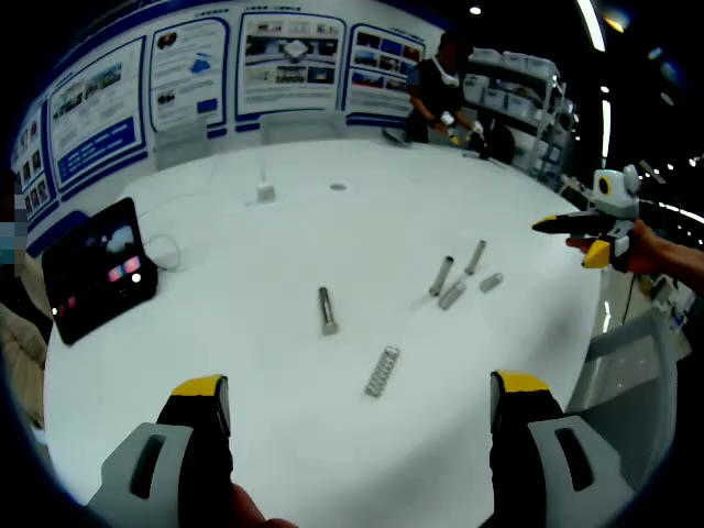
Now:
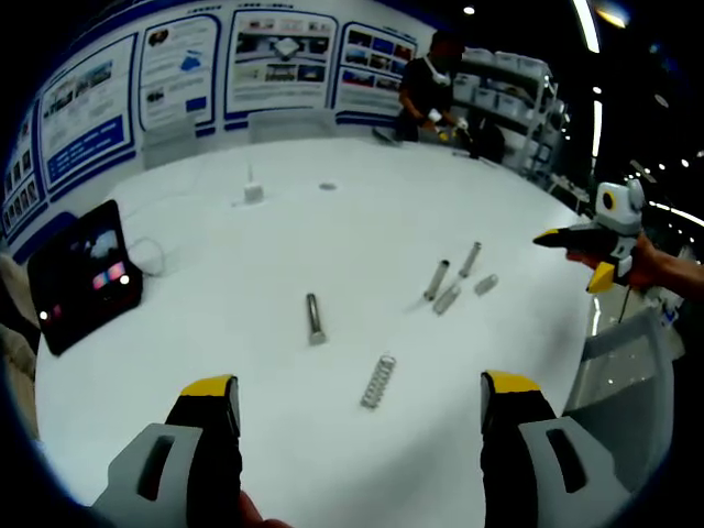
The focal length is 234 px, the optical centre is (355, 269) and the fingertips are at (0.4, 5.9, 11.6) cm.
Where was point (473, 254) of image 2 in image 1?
[478, 252]
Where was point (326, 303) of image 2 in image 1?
[337, 296]
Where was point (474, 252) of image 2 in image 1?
[479, 250]
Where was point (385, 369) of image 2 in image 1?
[389, 359]
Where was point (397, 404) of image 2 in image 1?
[401, 394]
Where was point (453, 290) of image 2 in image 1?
[458, 287]
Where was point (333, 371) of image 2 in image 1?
[341, 360]
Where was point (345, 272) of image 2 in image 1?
[355, 268]
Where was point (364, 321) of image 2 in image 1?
[372, 315]
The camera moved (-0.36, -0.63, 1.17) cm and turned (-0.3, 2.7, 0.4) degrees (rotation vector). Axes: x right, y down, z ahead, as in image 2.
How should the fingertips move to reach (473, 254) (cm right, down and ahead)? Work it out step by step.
In image 1: (478, 252)
Lens distortion: small
Without the rotation = (478, 252) rotated by (0.3, -2.7, -0.4) degrees = (464, 250)
Shift in x = 464 − 473 = -9 px, too small to triangulate
Depth by eye ≈ 30.1 cm
Right of the camera ≈ 16.7 cm
Down from the camera ≈ -2.1 cm
Offset = (right, down, depth) − fingertips = (16.7, -2.1, 30.1) − (0.4, 5.9, 11.6) = (16.3, -8.0, 18.5) cm
Would closing now pinch that exact spot? no
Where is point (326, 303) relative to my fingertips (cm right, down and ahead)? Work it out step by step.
In image 1: (337, 296)
Lens distortion: small
Without the rotation = (337, 296) rotated by (0.3, -2.7, -0.4) degrees = (326, 295)
Shift in y = 295 − 303 = -8 px, too small to triangulate
Depth by eye ≈ 25.9 cm
Right of the camera = (x − centre x) × depth ÷ focal length = (326 − 355) × 25.9 ÷ 234 = -3.2 cm
Down from the camera = (y − centre y) × depth ÷ focal length = (303 − 269) × 25.9 ÷ 234 = 3.8 cm
Offset = (right, down, depth) − fingertips = (-3.2, 3.8, 25.9) − (0.4, 5.9, 11.6) = (-3.6, -2.1, 14.3) cm
Would closing now pinch that exact spot? no
